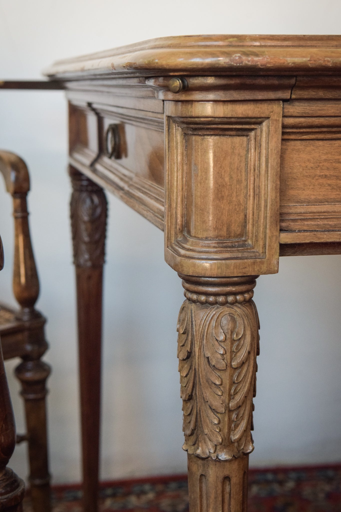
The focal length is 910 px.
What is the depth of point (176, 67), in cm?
75.3
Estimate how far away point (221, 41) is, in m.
0.755
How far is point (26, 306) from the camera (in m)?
1.299
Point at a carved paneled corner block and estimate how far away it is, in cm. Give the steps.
Pixel: (223, 187)
Endpoints: (222, 275), (223, 103)
Span in the image = sqrt((223 - 222)**2 + (275 - 103)**2) = 172 px
Actual span ~ 15.2 cm
Distance = focal length * actual span / span in the image = 910 * 15.2 / 172 = 80.4 cm
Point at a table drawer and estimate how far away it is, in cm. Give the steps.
Pixel: (122, 154)
Endpoints: (73, 103), (163, 224)
Span in the image = sqrt((163 - 73)**2 + (224 - 103)**2) = 151 px
Actual span ~ 17.3 cm
Distance = focal length * actual span / span in the image = 910 * 17.3 / 151 = 104.3 cm
